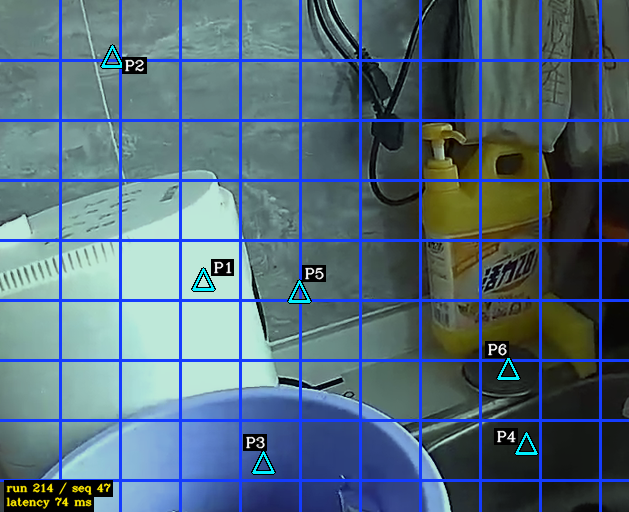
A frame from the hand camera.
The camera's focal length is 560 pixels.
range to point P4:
504 mm.
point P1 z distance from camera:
298 mm.
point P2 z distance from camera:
455 mm.
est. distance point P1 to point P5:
276 mm.
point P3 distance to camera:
281 mm.
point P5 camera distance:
569 mm.
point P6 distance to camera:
532 mm.
